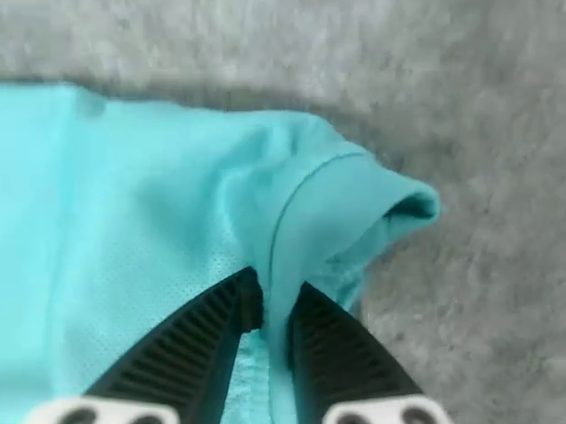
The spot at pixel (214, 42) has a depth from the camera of 12 centimetres.
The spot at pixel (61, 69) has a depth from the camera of 12 centimetres.
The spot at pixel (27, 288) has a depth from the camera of 12 centimetres.
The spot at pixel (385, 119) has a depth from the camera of 12 centimetres.
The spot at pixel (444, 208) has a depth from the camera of 12 centimetres.
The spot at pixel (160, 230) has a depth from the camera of 12 centimetres.
